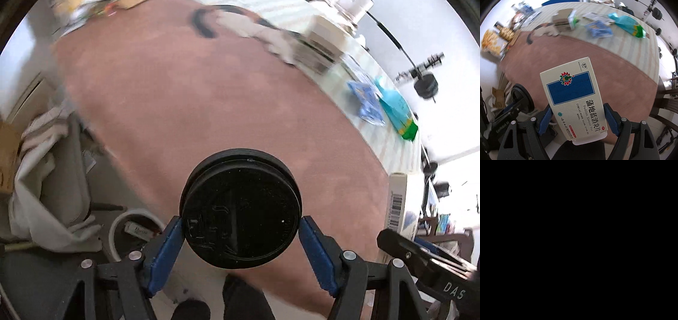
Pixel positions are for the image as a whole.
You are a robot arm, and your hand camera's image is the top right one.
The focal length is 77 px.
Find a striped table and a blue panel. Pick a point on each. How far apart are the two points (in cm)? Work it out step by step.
Striped table: at (622, 40), depth ≈ 21.9 cm
Blue panel: at (574, 97), depth ≈ 9.5 cm
Difference in the image plane ≈ 24.8 cm
Depth difference = 21.9 − 9.5 = 12.4 cm
Straight-line distance = √(difference in the image plane² + depth difference²) = √(24.8² + 12.4²) = 27.7 cm
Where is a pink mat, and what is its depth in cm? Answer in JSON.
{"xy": [579, 54], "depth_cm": 23.0}
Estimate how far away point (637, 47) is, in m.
0.202
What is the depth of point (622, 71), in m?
0.205
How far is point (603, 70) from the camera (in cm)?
21.2
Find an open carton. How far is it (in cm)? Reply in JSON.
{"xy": [566, 21], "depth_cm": 21.0}
